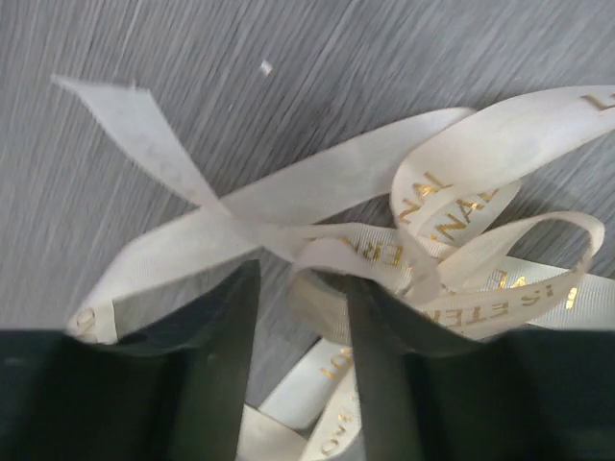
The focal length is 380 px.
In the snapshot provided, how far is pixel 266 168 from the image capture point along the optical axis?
0.152m

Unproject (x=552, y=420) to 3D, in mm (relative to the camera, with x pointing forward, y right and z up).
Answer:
(30, 20, -15)

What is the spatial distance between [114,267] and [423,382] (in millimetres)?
161

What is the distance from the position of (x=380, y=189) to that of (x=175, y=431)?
0.363ft

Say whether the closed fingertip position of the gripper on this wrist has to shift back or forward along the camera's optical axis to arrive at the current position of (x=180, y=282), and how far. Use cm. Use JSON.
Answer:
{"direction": "forward", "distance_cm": 2.8}

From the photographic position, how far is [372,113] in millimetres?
139

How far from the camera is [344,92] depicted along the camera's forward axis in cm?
13.8

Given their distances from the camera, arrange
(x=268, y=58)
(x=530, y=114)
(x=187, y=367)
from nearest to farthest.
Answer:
(x=187, y=367) → (x=530, y=114) → (x=268, y=58)

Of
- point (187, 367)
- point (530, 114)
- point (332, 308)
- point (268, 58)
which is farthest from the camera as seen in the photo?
point (332, 308)

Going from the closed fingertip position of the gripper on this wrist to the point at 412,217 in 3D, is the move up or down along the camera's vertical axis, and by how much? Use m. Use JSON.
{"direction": "up", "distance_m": 0.023}

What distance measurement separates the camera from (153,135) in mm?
155

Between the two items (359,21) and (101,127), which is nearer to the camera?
(359,21)

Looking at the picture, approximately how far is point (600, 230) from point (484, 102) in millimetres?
64

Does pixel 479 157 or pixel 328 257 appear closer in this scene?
pixel 479 157

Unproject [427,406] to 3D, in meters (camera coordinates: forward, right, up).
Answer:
(0.055, 0.017, -0.026)

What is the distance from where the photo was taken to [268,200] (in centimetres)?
15.7

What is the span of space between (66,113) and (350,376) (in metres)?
0.171

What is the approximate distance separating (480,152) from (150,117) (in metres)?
0.127

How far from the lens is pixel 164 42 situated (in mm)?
142

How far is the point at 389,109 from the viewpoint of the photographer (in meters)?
0.138

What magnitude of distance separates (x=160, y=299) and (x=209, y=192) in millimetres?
62

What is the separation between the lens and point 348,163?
0.146 m

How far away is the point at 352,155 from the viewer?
14.5 cm

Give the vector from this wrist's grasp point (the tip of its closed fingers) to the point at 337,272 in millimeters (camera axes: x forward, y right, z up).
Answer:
(4, 14, 1)

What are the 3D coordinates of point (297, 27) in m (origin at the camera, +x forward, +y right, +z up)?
(0.133, -0.004, 0.072)

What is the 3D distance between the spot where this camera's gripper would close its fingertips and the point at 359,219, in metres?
0.033

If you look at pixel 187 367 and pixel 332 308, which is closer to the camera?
pixel 187 367
